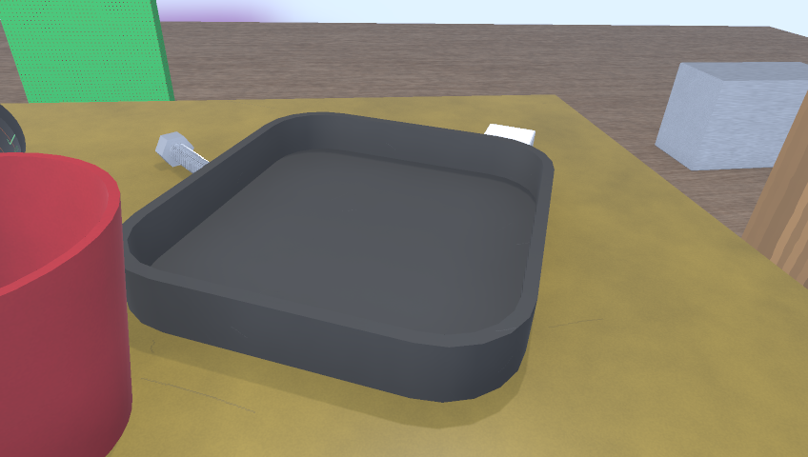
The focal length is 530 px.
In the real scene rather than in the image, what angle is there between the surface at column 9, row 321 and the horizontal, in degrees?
81
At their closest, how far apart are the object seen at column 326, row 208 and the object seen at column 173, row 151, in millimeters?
4
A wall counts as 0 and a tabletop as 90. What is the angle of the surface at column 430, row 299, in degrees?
90
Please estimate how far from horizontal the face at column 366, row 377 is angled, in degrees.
90
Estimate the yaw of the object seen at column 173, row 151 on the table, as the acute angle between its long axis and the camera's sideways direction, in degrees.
46
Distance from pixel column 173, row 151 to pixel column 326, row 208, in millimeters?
115
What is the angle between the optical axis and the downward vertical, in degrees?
58
